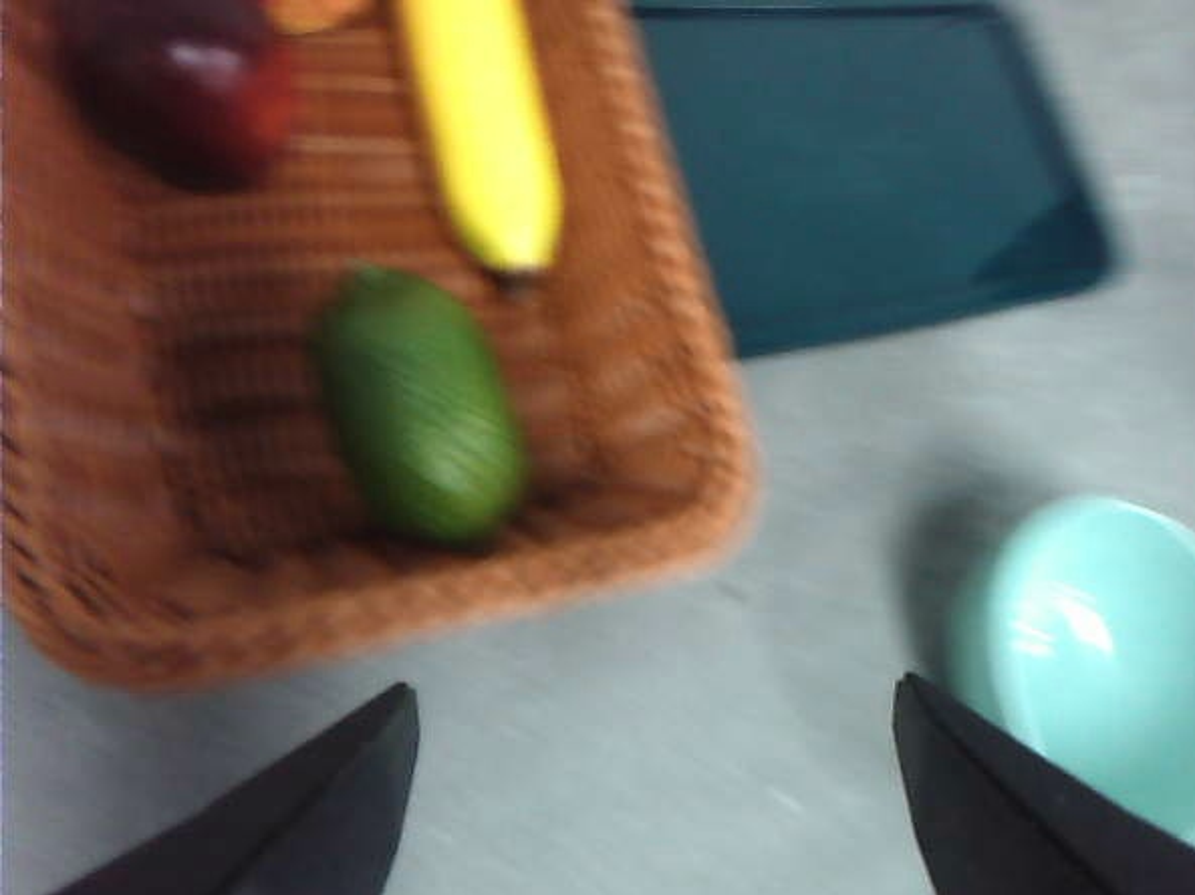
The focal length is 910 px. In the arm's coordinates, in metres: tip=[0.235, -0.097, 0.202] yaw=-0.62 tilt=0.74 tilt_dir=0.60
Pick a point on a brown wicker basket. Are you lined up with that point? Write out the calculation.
Brown wicker basket: pixel (190, 543)
Where the gripper would land, going straight down: (490, 762)
Gap right in the picture ≈ -0.092 m
Gap up in the picture ≈ 0.062 m
Picture right, in the arm's axes = (cos(yaw), sin(yaw)) = (cos(-0.62), sin(-0.62)) = (0.814, -0.581)
Picture up, in the arm's axes = (-sin(yaw), cos(yaw)) = (0.581, 0.814)
Move = gap right × picture right + gap up × picture up = -0.092 × (0.814, -0.581) + 0.062 × (0.581, 0.814) = (-0.039, 0.104) m
New position = tip + move = (0.235, -0.097) + (-0.039, 0.104) = (0.196, 0.007) m
Distance to move = √((-0.039)² + 0.104²) = 0.111 m
Lined up (within 0.02 m)? 0.111 ≥ 0.02, so no
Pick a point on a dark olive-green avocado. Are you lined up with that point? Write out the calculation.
Dark olive-green avocado: pixel (424, 418)
Where the gripper would land, going straight down: (490, 762)
Gap right in the picture ≈ -0.031 m
Gap up in the picture ≈ 0.088 m
Picture right, in the arm's axes = (cos(yaw), sin(yaw)) = (cos(-0.62), sin(-0.62)) = (0.814, -0.581)
Picture up, in the arm's axes = (-sin(yaw), cos(yaw)) = (0.581, 0.814)
Move = gap right × picture right + gap up × picture up = -0.031 × (0.814, -0.581) + 0.088 × (0.581, 0.814) = (0.026, 0.090) m
New position = tip + move = (0.235, -0.097) + (0.026, 0.090) = (0.261, -0.007) m
Distance to move = √(0.026² + 0.090²) = 0.094 m
Lined up (within 0.02 m)? 0.094 ≥ 0.02, so no
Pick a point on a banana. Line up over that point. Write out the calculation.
Banana: pixel (472, 65)
Where the gripper would land, going straight down: (490, 762)
Gap right in the picture ≈ -0.024 m
Gap up in the picture ≈ 0.215 m
Picture right, in the arm's axes = (cos(yaw), sin(yaw)) = (cos(-0.62), sin(-0.62)) = (0.814, -0.581)
Picture up, in the arm's axes = (-sin(yaw), cos(yaw)) = (0.581, 0.814)
Move = gap right × picture right + gap up × picture up = -0.024 × (0.814, -0.581) + 0.215 × (0.581, 0.814) = (0.105, 0.189) m
New position = tip + move = (0.235, -0.097) + (0.105, 0.189) = (0.340, 0.092) m
Distance to move = √(0.105² + 0.189²) = 0.216 m
Lined up before moving (within 0.02 m)? 0.216 ≥ 0.02, so no
